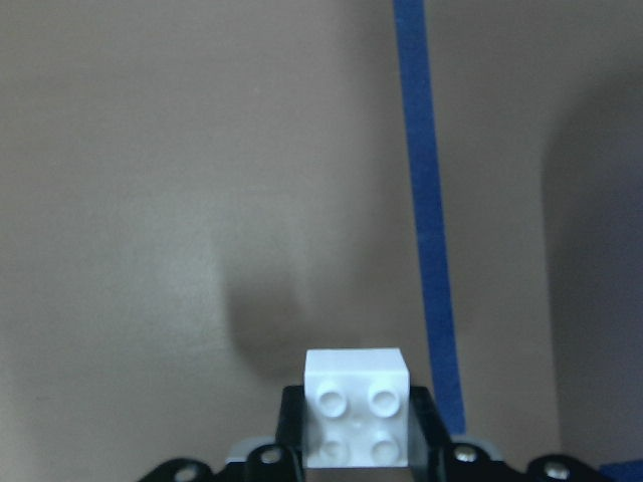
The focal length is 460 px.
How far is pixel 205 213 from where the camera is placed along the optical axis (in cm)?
17.9

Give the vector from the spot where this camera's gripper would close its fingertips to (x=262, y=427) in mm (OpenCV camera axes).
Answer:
(-37, 18, 28)

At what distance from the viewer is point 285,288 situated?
7.16 inches

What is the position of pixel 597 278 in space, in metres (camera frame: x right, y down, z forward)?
(0.105, 0.015, 0.179)

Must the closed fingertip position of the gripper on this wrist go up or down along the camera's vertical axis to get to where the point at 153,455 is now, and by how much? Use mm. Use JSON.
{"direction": "down", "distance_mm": 30}

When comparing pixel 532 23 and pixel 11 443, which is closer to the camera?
pixel 532 23

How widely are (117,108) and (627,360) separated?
220 mm

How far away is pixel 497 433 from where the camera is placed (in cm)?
18.8

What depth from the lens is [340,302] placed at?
0.597 ft

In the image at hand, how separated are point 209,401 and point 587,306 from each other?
154 mm

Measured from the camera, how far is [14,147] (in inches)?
6.89

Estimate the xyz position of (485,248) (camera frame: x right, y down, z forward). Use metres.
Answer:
(0.061, 0.003, 0.179)

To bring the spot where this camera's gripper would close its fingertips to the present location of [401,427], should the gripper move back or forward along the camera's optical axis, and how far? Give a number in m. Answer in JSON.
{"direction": "back", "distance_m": 0.024}

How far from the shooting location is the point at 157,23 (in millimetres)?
169

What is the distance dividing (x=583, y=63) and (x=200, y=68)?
141 millimetres

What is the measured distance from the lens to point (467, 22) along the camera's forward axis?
0.169m

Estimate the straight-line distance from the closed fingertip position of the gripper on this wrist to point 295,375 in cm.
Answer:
3.5

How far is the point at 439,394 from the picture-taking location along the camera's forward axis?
7.32 inches

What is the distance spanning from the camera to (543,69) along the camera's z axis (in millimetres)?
171

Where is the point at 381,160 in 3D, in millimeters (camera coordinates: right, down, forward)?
(21, -30, 175)

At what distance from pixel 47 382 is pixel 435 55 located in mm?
197

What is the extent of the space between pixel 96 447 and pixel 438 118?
0.619 ft

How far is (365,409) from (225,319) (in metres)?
0.071
